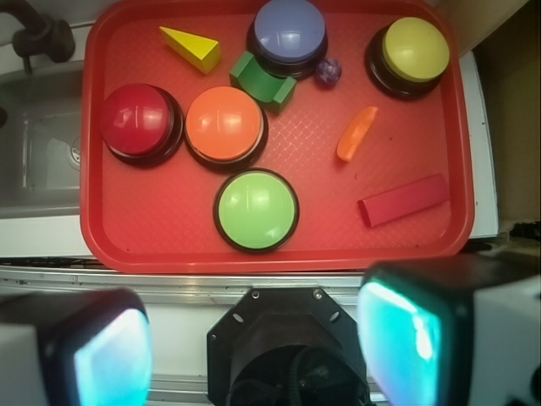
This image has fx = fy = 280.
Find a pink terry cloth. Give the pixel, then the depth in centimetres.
I can't answer that: there isn't a pink terry cloth in the photo.
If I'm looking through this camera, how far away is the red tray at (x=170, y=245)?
About 29.1 centimetres.
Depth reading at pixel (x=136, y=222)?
I'd estimate 29.1 centimetres.
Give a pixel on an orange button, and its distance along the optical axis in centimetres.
(x=224, y=124), 26.4 centimetres
